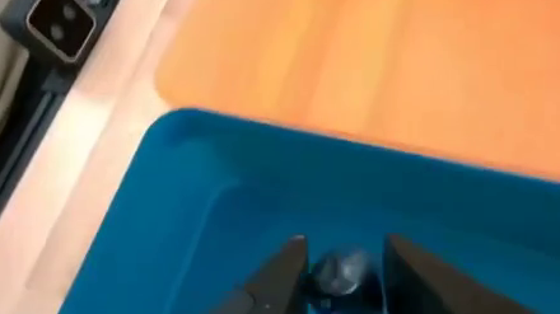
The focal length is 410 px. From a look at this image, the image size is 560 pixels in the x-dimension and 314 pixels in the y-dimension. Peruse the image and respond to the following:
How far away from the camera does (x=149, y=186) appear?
0.652ft

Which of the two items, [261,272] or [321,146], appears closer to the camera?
[261,272]

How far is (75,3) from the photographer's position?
30.6cm

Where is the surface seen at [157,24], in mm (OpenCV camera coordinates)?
(-93, -100, 323)

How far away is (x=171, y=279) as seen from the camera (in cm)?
22.3

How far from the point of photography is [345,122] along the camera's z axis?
24.9cm

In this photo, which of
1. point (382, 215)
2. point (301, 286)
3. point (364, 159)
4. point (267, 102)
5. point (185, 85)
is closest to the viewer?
point (301, 286)

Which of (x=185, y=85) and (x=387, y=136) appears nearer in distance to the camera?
(x=387, y=136)

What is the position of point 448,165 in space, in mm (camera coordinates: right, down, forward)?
(67, 4, 159)

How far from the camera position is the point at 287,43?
28.5 cm

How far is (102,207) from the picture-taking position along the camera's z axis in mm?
264

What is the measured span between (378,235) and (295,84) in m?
0.11

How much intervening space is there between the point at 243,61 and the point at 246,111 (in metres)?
0.04

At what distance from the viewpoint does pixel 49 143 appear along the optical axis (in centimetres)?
29.9

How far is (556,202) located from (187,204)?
6.83 inches

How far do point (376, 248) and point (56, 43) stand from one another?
0.840 feet

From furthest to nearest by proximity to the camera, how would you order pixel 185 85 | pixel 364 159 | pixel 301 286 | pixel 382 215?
pixel 185 85, pixel 382 215, pixel 364 159, pixel 301 286

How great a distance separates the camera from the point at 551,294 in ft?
0.60

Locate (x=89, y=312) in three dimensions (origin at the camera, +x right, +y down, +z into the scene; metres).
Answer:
(-0.083, 0.068, 0.180)

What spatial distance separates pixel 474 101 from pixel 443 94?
18 mm

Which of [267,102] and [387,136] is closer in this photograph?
[387,136]

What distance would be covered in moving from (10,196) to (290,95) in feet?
0.67

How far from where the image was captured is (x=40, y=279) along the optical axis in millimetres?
257
